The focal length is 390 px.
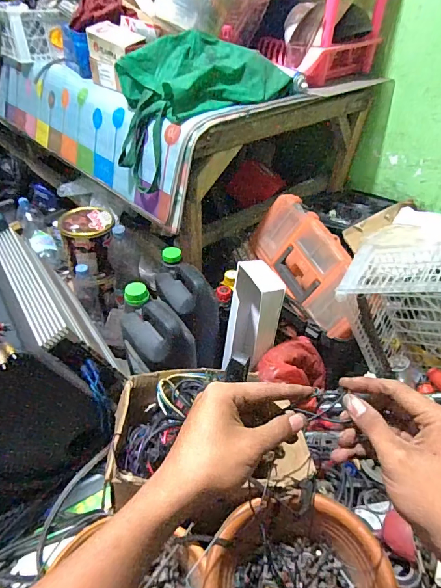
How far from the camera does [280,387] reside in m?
0.352

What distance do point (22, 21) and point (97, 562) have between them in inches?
57.93

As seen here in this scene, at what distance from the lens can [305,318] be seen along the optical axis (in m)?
0.938

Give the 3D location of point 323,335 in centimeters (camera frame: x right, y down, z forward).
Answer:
(24.5, 9.8, 91.6)

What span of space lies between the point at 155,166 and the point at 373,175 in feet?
2.624

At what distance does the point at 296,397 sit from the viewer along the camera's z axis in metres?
0.356

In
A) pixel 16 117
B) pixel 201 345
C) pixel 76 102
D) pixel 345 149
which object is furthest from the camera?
pixel 16 117

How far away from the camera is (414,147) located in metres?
1.175

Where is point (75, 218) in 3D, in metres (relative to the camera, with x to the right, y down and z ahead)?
(-0.400, -0.207, 1.063)

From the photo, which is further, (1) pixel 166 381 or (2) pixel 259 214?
(2) pixel 259 214

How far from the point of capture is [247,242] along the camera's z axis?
1116 mm

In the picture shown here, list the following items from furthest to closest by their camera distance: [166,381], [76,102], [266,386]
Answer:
[76,102], [166,381], [266,386]

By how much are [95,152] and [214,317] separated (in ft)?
1.870

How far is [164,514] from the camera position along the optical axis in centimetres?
28.2

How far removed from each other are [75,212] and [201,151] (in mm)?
448

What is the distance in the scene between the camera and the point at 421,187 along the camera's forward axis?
47.83 inches

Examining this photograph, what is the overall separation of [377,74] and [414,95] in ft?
0.403

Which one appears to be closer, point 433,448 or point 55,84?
point 433,448

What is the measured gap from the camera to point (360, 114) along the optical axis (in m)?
1.177

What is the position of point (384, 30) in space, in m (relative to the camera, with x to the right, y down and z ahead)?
(0.454, -0.731, 1.071)

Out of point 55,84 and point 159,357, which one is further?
point 55,84

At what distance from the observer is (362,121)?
1209 mm

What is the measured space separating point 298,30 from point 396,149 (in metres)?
0.467
